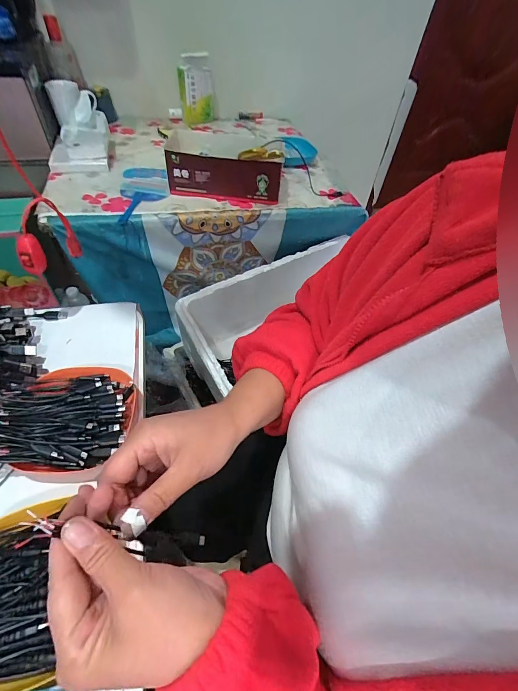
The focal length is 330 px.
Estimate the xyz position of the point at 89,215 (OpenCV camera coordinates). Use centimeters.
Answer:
(-34.4, -26.3, 66.6)

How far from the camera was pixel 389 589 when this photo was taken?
189 mm

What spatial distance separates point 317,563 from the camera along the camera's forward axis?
241 millimetres

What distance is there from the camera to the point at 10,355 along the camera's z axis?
1.425 ft

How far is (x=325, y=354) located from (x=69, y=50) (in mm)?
970

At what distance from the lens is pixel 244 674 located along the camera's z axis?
0.546 feet

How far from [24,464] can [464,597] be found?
15.71 inches

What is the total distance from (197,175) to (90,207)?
0.765ft

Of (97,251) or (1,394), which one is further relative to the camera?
(97,251)

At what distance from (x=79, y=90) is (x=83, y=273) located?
1.480 feet

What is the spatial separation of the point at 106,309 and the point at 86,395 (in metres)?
0.19

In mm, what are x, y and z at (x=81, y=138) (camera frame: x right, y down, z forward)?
(-396, -461, 733)

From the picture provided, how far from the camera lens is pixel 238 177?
716 mm

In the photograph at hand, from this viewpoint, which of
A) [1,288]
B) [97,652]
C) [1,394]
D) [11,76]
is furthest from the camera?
[1,288]

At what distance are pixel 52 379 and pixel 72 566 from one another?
0.962 feet

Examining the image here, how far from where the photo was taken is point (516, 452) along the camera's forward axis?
0.16 meters

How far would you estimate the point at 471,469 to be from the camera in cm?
17.6

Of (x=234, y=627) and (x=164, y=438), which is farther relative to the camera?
(x=164, y=438)

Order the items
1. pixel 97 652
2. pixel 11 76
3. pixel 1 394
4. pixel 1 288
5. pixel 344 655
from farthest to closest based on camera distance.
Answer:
pixel 1 288
pixel 11 76
pixel 1 394
pixel 344 655
pixel 97 652

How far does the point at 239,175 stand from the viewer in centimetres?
71.0

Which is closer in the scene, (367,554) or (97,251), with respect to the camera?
(367,554)

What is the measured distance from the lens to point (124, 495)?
243 millimetres

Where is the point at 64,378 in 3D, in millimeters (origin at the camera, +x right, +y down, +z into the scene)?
(-253, 43, 427)
